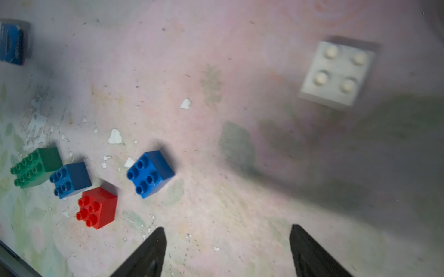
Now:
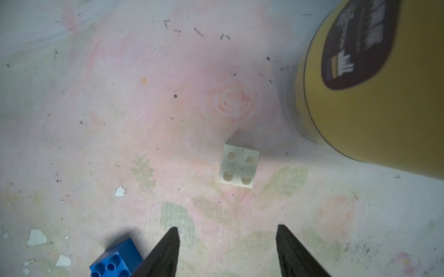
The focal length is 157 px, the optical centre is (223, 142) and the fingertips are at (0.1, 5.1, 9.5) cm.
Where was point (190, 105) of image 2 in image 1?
[276, 6]
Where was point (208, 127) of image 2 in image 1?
[295, 33]
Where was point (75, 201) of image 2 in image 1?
[147, 108]
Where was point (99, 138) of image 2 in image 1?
[176, 46]
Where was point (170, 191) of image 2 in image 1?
[235, 110]
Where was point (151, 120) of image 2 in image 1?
[229, 26]
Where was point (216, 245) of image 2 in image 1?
[277, 185]
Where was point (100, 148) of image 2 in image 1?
[176, 56]
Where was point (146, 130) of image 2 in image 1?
[221, 37]
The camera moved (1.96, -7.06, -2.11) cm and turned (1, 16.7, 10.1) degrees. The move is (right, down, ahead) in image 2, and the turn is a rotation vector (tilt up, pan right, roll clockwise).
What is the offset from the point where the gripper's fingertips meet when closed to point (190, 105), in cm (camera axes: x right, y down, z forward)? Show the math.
Same point in image 1: (276, 6)
Lens distortion: small
With the camera's turn undone = (276, 6) rotated by (-1, -16.7, -10.1) degrees = (205, 12)
Shift in y = 12 - 105 = -93 px
Pixels from centre = 12 - 142 = -130 px
Depth = (focal length × move down - pixels from centre × move ahead) / shift = (157 × (-7.06) - (-130) × (-2.11)) / (-93) = (-1108.42 - 274.3) / (-93) = -1382.72 / (-93) = 14.9 cm
Right of the camera ≈ -3.1 cm
Down from the camera ≈ -3.2 cm
Offset = (right, down, depth) - fingertips = (-3.1, -3.2, 14.9) - (0.1, 5.1, 9.5) = (-3.2, -8.3, 5.4) cm
Would the fingertips close on that exact spot? no
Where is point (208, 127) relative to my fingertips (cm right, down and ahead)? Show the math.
Same point in image 1: (295, 33)
Lens distortion: small
With the camera's turn undone = (295, 33) rotated by (-1, -16.7, -10.1) degrees = (227, 38)
Shift in y = 38 - 127 = -89 px
Pixels from centre = 38 - 142 = -104 px
Depth = (focal length × move down - pixels from centre × move ahead) / shift = (157 × (-7.06) - (-104) × (-2.11)) / (-89) = (-1108.42 - 219.44) / (-89) = -1327.86 / (-89) = 14.9 cm
Right of the camera = (x - centre x) × depth / focal length = (208 - 223) × 14.9 / 157 = -1.4 cm
Down from the camera = (y - centre y) × depth / focal length = (127 - 142) × 14.9 / 157 = -1.4 cm
Offset = (right, down, depth) - fingertips = (-1.4, -1.4, 14.9) - (0.1, 5.1, 9.5) = (-1.5, -6.5, 5.4) cm
Would the fingertips close on that exact spot? no
